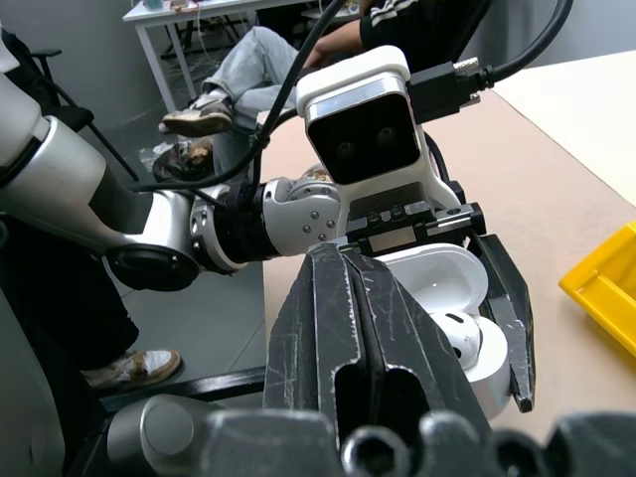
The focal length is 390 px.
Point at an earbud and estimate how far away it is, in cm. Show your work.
Position in the image: (460, 328)
Edge pixels: (449, 312), (476, 358)
Span in pixels = sqrt((476 - 449)^2 + (358 - 312)^2) = 53 px
Actual span ≈ 1.4 cm
Depth = focal length * actual span / span in pixels = 390 * 1.4 / 53 = 10.3 cm
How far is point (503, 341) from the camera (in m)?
0.111
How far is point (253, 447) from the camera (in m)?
0.044
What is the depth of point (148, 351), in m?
1.043
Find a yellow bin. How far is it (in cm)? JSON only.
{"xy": [601, 283], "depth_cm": 27.7}
